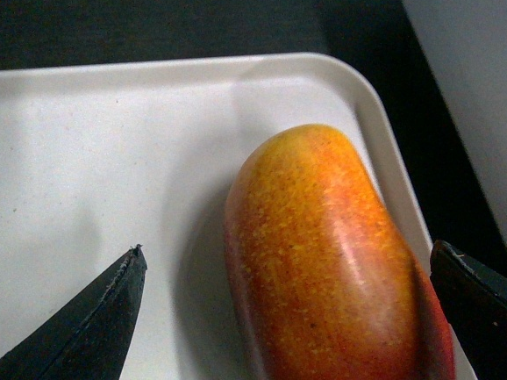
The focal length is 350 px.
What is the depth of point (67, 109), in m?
0.15
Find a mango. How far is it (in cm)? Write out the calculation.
Pixel: (334, 221)
Edges: (238, 311), (405, 239)
Size in the image = sqrt((405 - 238)^2 + (311 - 239)^2) = 182 px
Actual size: about 5.1 cm
Depth = focal length * actual size / size in the image = 350 * 5.1 / 182 = 9.8 cm
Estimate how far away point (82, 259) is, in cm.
13.3
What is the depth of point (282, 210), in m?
0.09
